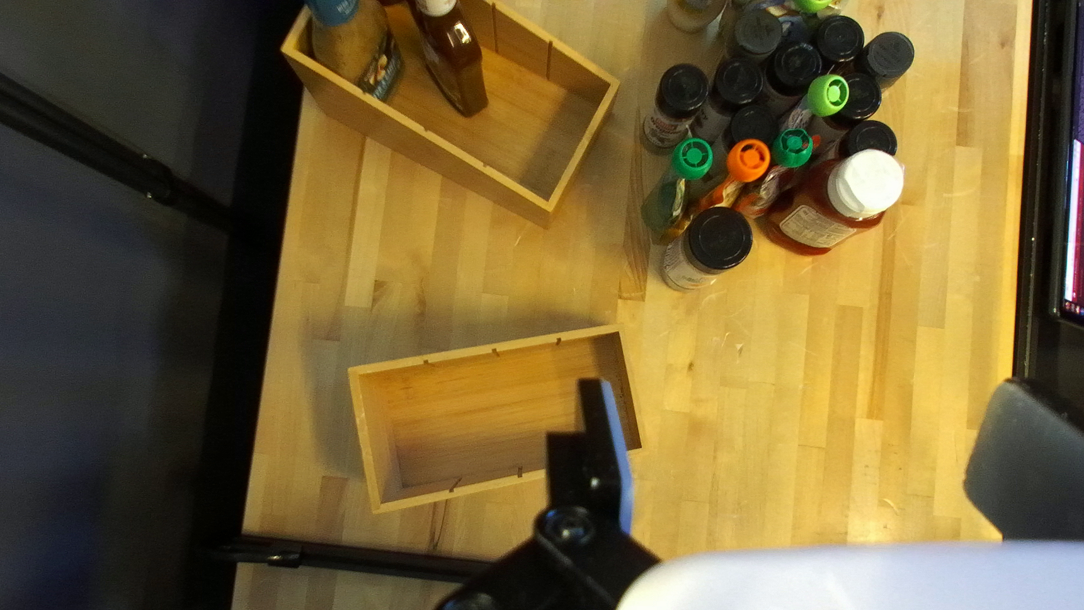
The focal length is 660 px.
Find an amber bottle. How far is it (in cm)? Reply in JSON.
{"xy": [451, 43], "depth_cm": 56.8}
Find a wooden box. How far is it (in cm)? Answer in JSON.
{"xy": [459, 409], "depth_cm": 67.0}
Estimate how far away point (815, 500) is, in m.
0.670
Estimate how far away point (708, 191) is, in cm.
57.5
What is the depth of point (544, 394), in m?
0.671
